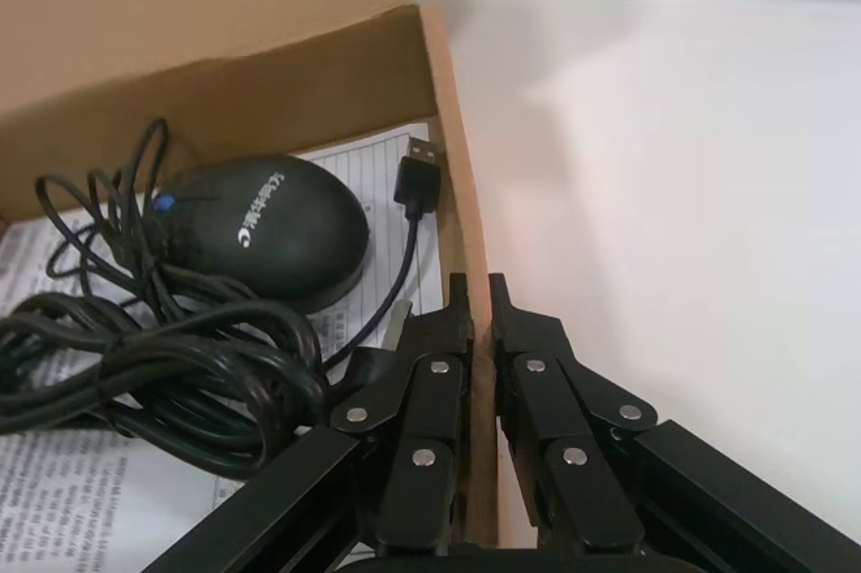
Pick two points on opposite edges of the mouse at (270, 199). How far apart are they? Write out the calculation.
Real size ≈ 4.9 cm
Opposite edges: (240, 281), (287, 155)
Size in pixels = √((287 - 240)² + (281 - 155)²) = 134 px
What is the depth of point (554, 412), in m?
0.098
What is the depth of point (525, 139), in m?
0.238
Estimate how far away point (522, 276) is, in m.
0.215
